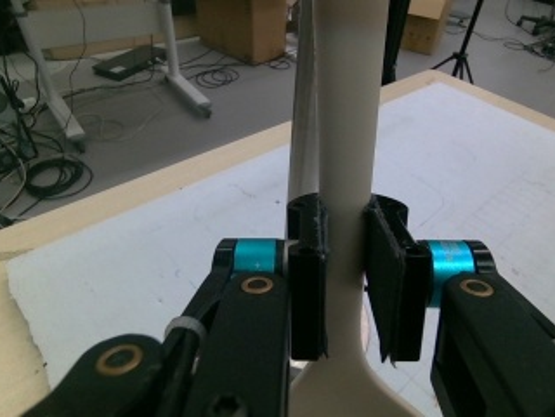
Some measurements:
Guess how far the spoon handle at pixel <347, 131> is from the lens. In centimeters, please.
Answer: 8.9 cm
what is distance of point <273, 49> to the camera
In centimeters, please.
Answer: 240.2 cm
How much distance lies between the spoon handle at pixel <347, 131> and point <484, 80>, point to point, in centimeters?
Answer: 294.9 cm
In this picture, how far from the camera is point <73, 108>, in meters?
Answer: 1.856 m
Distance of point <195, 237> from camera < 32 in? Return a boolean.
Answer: True
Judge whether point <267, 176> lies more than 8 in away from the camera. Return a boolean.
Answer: True
